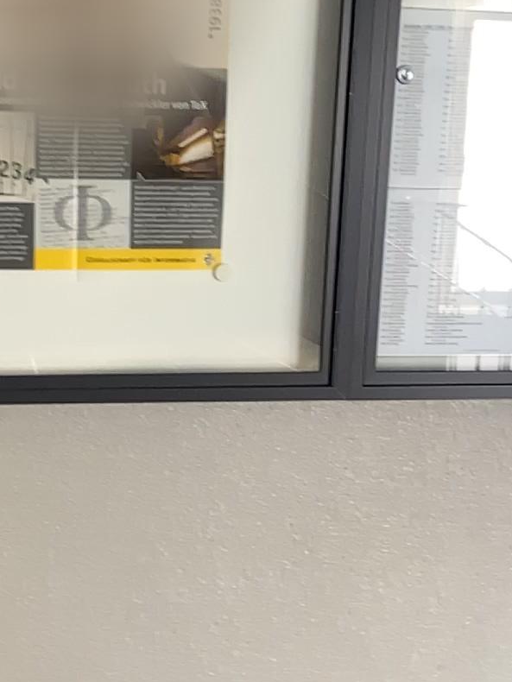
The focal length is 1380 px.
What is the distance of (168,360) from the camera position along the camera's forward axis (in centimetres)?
238

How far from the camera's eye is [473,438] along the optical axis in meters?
2.55

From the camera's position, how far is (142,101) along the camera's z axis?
227 centimetres

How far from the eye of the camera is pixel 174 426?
2.41m

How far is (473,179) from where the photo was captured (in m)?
2.44

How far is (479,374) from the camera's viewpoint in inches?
98.6

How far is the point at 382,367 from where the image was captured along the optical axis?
2454 mm

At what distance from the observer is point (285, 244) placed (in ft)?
7.85

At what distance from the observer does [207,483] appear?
2.45 m
